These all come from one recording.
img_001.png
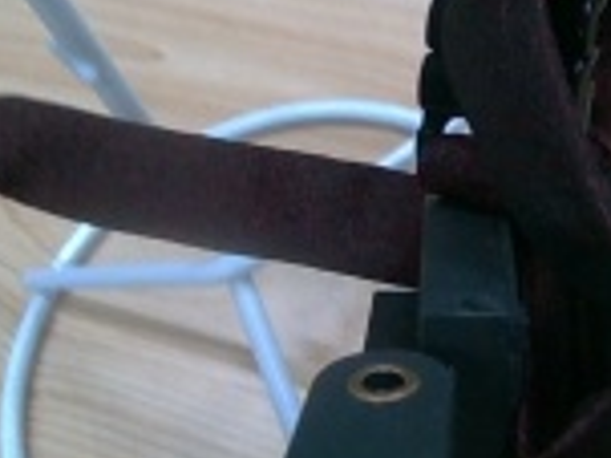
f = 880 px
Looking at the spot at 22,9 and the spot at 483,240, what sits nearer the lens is the spot at 483,240.
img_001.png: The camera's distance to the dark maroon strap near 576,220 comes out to 83 mm.
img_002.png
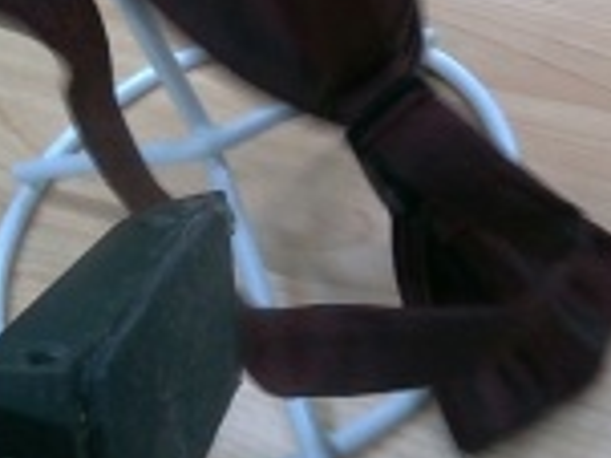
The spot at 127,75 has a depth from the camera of 270 mm.
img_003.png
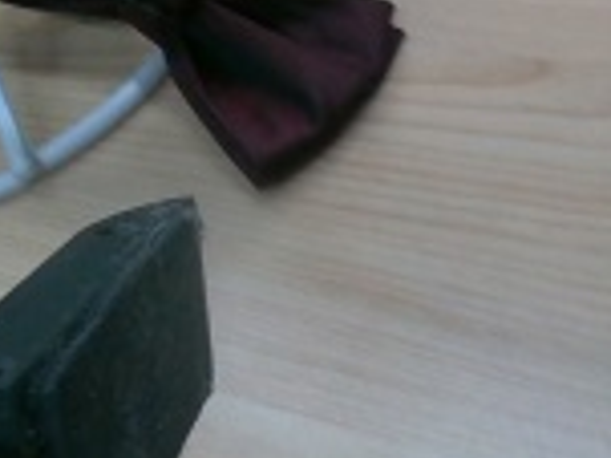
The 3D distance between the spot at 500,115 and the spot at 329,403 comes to 75 mm.
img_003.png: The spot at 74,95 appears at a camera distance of 244 mm.
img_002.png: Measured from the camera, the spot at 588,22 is 229 mm away.
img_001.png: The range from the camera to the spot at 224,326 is 218 mm.
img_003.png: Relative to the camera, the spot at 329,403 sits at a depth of 174 mm.
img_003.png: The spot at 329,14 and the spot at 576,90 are 64 mm apart.
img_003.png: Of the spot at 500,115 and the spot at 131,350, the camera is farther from the spot at 500,115.
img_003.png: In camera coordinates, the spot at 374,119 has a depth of 209 mm.
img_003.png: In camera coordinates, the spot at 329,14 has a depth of 217 mm.
